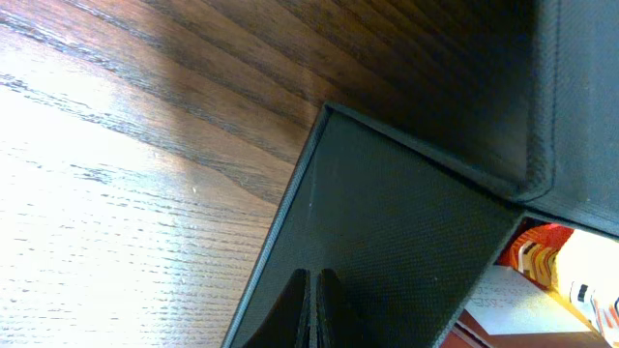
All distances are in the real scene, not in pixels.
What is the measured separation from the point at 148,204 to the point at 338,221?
2.66 inches

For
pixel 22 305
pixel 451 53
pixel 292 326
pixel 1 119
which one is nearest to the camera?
pixel 292 326

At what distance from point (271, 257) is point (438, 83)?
106 millimetres

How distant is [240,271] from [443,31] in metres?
0.134

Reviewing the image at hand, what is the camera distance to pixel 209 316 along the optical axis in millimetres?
143

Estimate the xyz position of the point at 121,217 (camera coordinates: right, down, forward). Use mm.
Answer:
(-67, 15, 109)

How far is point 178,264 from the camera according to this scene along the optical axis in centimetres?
12.6

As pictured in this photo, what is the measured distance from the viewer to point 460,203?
0.223 ft

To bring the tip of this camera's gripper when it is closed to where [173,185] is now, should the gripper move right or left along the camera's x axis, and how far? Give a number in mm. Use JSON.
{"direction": "left", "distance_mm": 48}

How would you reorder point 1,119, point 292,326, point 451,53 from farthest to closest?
1. point 451,53
2. point 1,119
3. point 292,326

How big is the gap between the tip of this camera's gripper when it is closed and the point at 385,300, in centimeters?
2.5

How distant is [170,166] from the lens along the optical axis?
10.8 centimetres

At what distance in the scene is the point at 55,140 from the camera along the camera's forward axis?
0.092 m

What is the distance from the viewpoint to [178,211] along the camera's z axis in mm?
116

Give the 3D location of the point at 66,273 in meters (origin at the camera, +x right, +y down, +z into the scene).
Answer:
(-0.087, 0.035, 0.110)

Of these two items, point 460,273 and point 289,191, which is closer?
point 460,273

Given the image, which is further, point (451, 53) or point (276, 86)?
point (451, 53)

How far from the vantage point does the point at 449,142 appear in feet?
0.514

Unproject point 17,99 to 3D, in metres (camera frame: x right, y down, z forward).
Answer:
(-0.080, -0.020, 0.085)

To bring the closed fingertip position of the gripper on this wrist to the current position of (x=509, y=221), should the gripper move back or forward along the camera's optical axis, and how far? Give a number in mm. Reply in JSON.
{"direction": "back", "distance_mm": 36}

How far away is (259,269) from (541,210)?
0.109m

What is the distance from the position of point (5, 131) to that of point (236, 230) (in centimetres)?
7.8

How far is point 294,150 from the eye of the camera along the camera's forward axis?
0.125 m

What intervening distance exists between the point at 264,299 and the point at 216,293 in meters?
0.024

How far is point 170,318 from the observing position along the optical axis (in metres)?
0.135

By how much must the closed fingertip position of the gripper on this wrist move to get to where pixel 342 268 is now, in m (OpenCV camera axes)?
(0.010, -0.005, 0.000)
